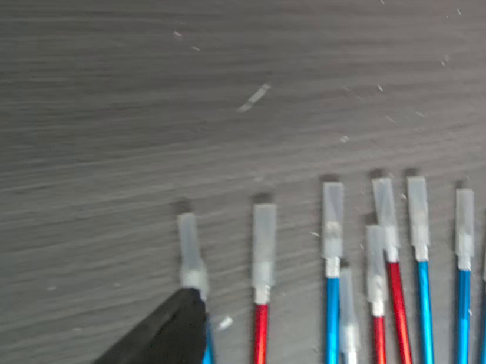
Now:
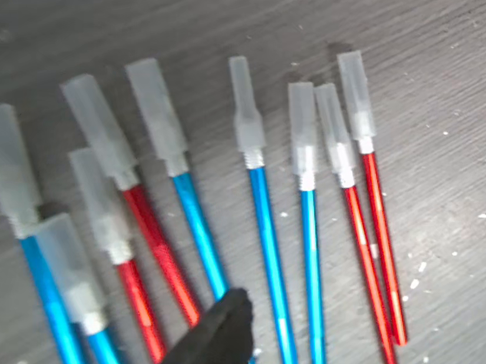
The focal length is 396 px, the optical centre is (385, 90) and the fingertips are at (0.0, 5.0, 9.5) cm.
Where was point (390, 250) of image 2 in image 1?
out of view
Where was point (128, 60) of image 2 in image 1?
[408, 174]
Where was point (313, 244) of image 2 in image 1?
out of view
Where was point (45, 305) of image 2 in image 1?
[327, 333]
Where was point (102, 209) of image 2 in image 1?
[375, 271]
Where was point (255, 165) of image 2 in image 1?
[464, 267]
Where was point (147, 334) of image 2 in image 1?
out of view
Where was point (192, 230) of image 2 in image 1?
[421, 304]
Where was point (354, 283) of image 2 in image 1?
out of view
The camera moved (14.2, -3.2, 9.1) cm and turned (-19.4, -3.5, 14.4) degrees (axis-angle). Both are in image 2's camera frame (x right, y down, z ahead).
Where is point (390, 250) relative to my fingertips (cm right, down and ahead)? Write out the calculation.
Match in image 1: out of view, so can't triangulate
Depth: about 20.0 cm
Right of the camera: about 0.3 cm
Down from the camera: about 7.6 cm
Offset = (right, down, depth) - fingertips = (0.3, 7.6, 20.0) - (0.0, 5.0, 9.5) = (0.3, 2.6, 10.5) cm
If I closed now, would that point be between the fingertips? no
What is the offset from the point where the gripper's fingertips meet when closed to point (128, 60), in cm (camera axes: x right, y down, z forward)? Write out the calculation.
Match in image 1: (408, 174)
Lens distortion: small
With the camera's turn undone = (408, 174) rotated by (19.4, 3.5, -14.4) degrees = (435, 28)
Parallax in x = 435 - 128 = 307 px
Pixels from centre = 435 - 385 = 50 px
Depth = (focal length * move right - pixels from centre * move ahead) / parallax = (396 * 14.2 - 50 * 9.1) / 307 = (5623.2 - 455) / 307 = 5168.2 / 307 = 16.8 cm
Right of the camera = (x - centre x) * depth / focal length = (128 - 385) * 16.8 / 396 = -10.9 cm
Down from the camera = (y - centre y) * depth / focal length = (60 - 90) * 16.8 / 396 = -1.3 cm
Offset = (right, down, depth) - fingertips = (-10.9, -1.3, 16.8) - (0.0, 5.0, 9.5) = (-10.9, -6.3, 7.3) cm
If I closed now, would that point be between the fingertips? no
